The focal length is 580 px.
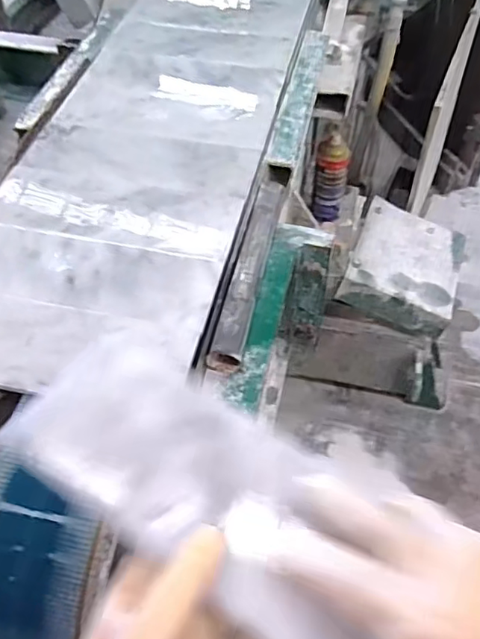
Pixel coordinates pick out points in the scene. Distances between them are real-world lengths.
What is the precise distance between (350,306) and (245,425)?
0.820 meters

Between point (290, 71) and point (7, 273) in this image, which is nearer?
point (7, 273)

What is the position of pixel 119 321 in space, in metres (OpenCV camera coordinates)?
(-0.123, 0.002, 0.593)

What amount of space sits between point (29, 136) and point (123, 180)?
17.2 cm

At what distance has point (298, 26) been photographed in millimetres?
975

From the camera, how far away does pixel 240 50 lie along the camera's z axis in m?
0.931

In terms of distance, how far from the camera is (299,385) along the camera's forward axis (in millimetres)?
1393

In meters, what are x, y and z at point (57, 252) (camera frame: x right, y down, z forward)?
(-0.206, -0.076, 0.651)

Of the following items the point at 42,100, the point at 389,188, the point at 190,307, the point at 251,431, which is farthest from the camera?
the point at 389,188

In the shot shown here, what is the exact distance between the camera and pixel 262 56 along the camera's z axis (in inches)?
36.05

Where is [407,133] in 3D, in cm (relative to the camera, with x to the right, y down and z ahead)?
(55.7, -62.2, 189.7)

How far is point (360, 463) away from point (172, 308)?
2.729 feet

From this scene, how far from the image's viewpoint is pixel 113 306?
2.002ft

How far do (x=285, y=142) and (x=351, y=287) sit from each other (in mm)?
417

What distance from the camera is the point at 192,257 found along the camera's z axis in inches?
25.42

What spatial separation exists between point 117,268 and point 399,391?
86.8cm

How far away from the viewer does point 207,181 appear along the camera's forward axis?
726mm

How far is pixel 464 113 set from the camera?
1.716 m

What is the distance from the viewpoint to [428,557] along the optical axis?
0.288 metres

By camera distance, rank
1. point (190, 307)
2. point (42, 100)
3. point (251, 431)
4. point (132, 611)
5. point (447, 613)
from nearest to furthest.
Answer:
point (447, 613)
point (132, 611)
point (251, 431)
point (190, 307)
point (42, 100)

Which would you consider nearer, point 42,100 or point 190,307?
point 190,307

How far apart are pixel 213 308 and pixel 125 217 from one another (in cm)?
18.1

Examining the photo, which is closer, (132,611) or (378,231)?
(132,611)
